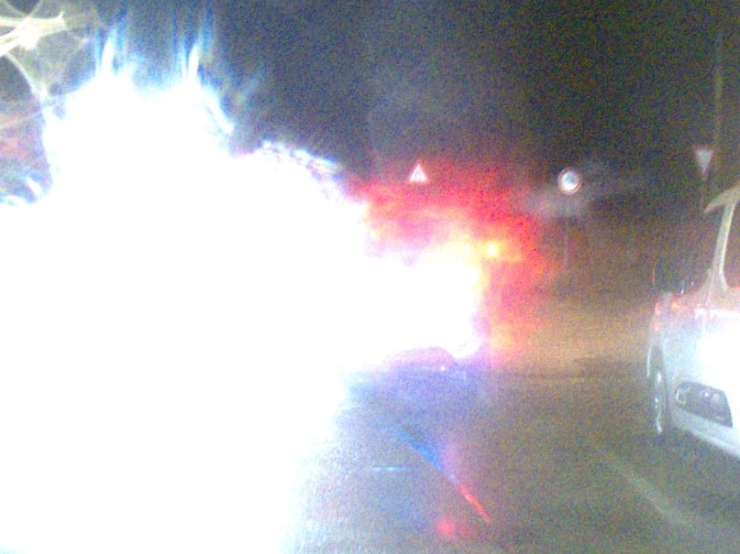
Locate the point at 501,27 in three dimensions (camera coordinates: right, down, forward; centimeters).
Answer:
(348, -633, 3890)

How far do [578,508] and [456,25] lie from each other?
3026 centimetres

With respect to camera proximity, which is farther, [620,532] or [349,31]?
[349,31]

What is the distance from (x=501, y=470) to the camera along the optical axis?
10.4 meters

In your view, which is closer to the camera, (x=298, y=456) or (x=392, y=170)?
(x=298, y=456)

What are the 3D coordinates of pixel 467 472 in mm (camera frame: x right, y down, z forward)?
(819, 1557, 12464)

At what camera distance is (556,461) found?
10.8 metres

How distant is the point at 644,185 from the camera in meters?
35.7

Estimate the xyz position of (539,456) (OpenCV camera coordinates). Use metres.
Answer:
(1.25, 1.26, 10.88)

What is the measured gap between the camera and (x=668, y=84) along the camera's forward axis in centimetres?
3235

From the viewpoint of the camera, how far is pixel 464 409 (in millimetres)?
12512

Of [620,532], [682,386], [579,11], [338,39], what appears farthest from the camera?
[338,39]

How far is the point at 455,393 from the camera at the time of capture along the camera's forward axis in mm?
12535

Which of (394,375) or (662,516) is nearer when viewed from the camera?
(662,516)

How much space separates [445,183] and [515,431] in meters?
37.5

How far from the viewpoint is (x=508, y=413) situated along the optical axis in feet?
41.0

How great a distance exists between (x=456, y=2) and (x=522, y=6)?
22.4 ft

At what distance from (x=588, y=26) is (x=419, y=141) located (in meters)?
14.5

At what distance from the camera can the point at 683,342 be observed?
31.8 feet

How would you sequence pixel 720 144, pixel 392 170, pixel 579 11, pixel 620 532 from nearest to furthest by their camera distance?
pixel 620 532
pixel 720 144
pixel 579 11
pixel 392 170

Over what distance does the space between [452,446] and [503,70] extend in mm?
24023

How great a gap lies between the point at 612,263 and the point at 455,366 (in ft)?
78.4

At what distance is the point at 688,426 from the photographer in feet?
31.3
